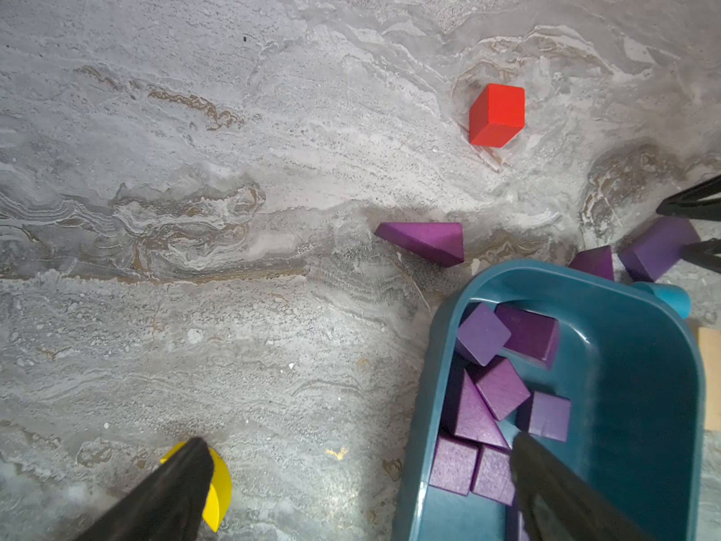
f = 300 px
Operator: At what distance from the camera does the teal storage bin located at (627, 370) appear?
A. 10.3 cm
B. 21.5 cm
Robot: B. 21.5 cm
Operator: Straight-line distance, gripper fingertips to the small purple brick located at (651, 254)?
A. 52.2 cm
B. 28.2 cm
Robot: B. 28.2 cm
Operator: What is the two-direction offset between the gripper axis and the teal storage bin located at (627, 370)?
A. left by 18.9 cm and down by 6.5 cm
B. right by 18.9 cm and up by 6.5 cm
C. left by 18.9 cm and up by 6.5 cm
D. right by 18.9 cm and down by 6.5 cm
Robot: D. right by 18.9 cm and down by 6.5 cm
